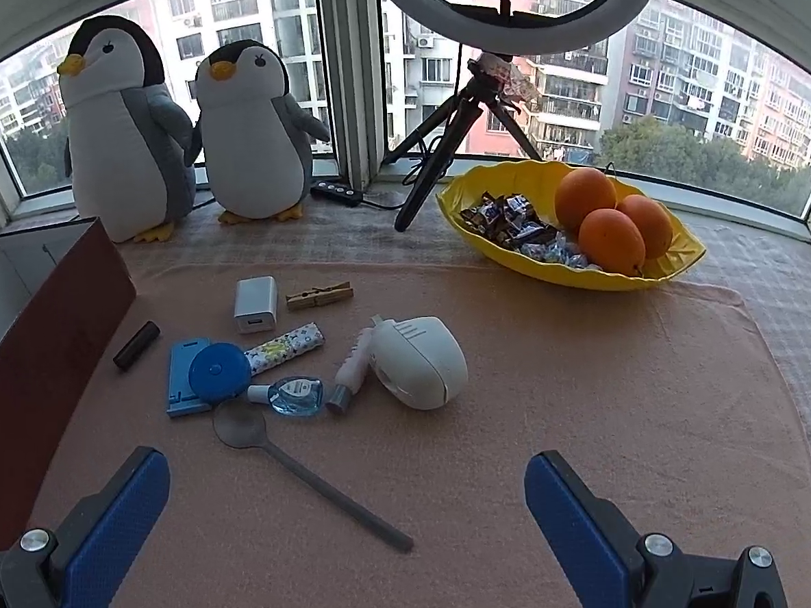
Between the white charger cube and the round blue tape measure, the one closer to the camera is the round blue tape measure.
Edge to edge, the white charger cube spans 4 cm.
